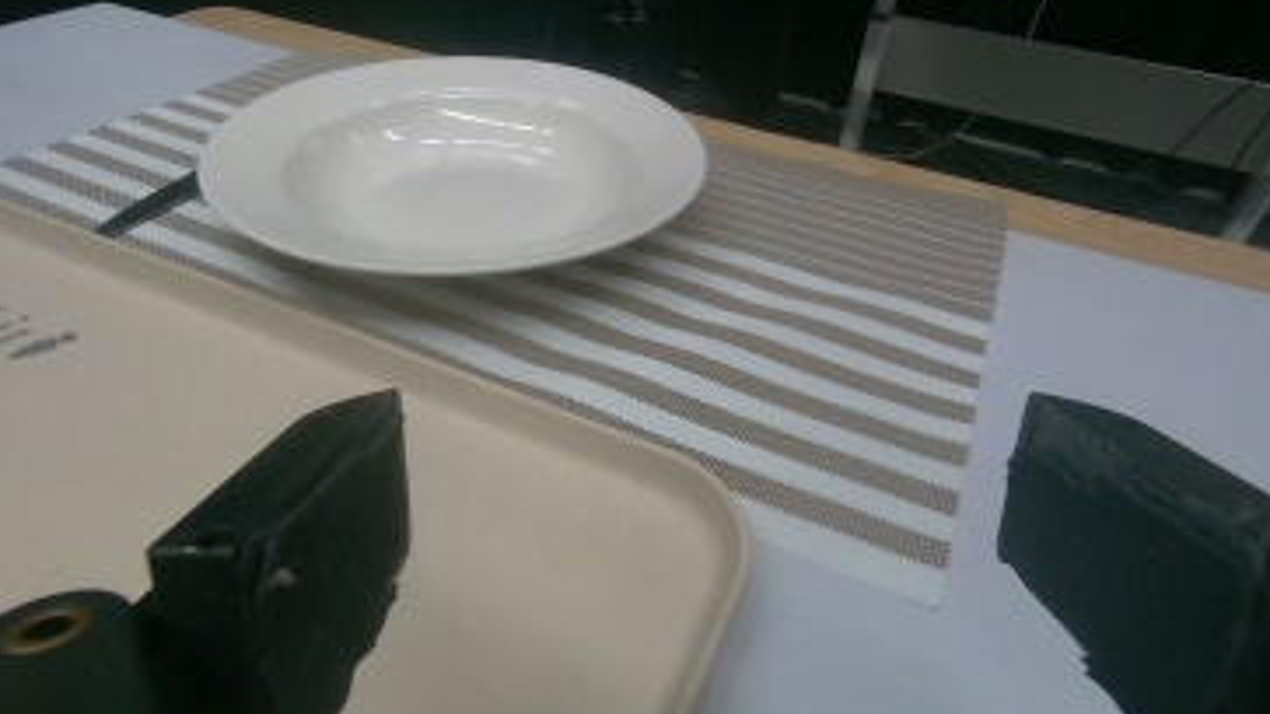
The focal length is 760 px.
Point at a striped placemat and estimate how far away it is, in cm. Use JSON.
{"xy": [767, 337], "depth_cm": 29.6}
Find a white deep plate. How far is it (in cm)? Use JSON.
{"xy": [435, 166], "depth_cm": 37.3}
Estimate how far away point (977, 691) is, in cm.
19.1
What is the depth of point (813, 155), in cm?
47.7
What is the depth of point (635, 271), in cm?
32.7
